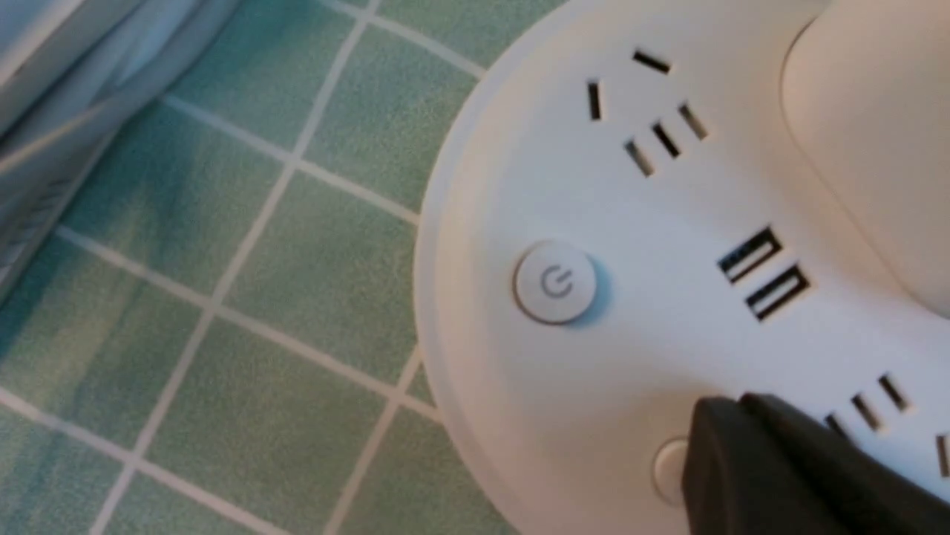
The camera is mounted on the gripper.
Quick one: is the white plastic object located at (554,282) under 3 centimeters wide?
yes
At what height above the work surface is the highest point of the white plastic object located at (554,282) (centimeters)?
3.2 centimeters
